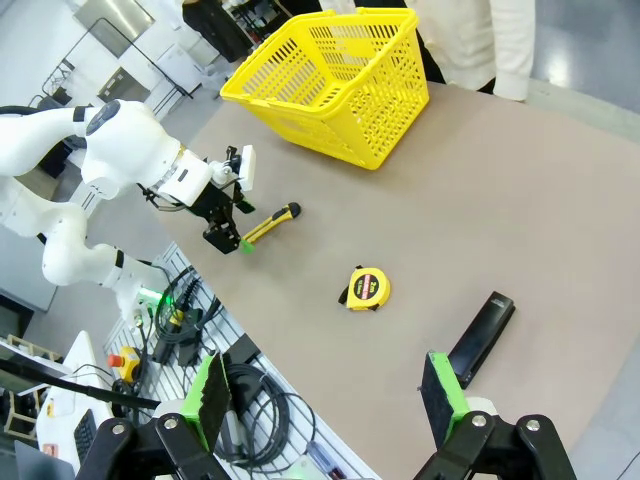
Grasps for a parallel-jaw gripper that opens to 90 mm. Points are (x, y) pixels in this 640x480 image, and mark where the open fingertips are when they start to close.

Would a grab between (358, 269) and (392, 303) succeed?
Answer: Yes

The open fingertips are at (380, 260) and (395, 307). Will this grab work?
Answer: No

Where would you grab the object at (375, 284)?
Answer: [[345, 290], [397, 278]]

